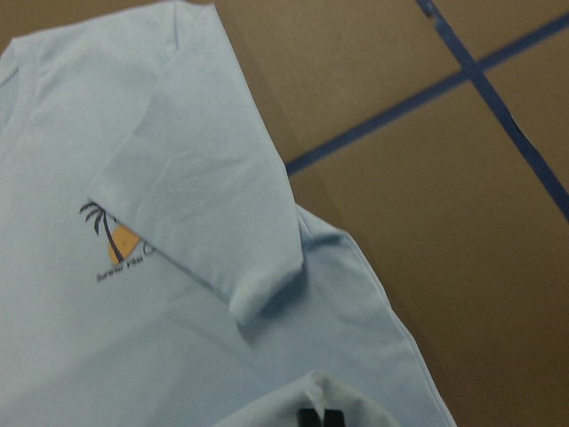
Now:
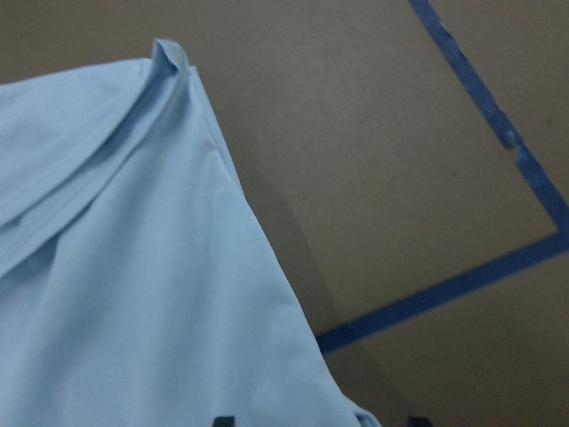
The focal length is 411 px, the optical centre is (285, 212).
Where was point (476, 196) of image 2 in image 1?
[408, 51]
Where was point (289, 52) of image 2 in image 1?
out of view
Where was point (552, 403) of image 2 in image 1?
[454, 172]
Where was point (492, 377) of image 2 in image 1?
[417, 161]
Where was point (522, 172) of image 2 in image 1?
[438, 32]
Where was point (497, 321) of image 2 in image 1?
[420, 127]
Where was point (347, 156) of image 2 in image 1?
[319, 32]
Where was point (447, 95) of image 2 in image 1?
out of view
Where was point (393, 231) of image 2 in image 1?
[352, 79]
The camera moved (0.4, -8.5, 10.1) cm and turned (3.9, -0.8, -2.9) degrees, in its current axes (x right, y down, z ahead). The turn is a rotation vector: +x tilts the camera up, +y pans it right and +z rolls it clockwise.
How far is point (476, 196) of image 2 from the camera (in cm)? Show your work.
Same point in image 1: (408, 51)
Lens distortion: small
Without the rotation = (408, 51) rotated by (-3.9, 0.8, 2.9) degrees = (418, 88)
Parallax in y = 88 − 196 = -108 px
Pixels from centre = 88 − 212 = -124 px
Depth = (focal length × move down − pixels from centre × move ahead) ÷ parallax = (411 × (-8.5) − (-124) × 10.1) ÷ (-108) = (-3493.5 − (-1252.4)) ÷ (-108) = -2241.1 ÷ (-108) = 20.8 cm
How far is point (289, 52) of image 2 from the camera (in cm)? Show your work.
Same point in image 1: out of view, so can't triangulate
Depth ≈ 25.2 cm
